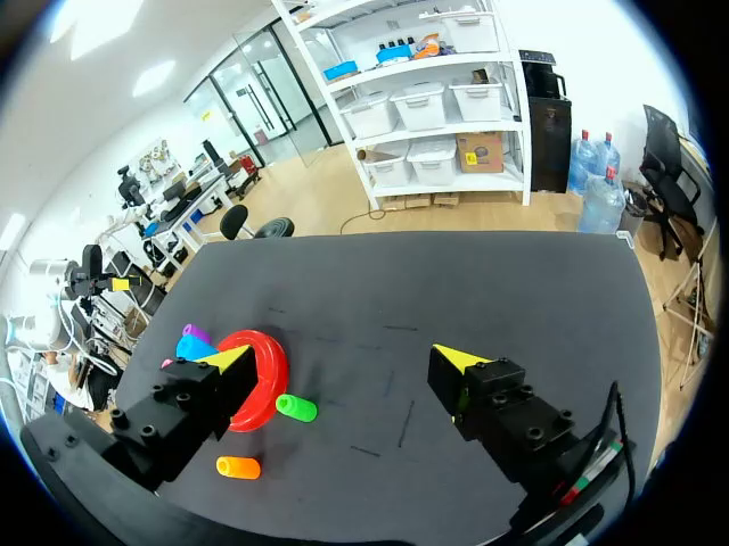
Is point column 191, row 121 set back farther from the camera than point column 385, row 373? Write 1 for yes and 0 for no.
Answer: 1
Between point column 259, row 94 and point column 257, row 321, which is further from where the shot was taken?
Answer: point column 259, row 94
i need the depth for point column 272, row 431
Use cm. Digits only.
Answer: 25.3
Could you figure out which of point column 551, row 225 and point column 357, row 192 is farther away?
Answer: point column 357, row 192
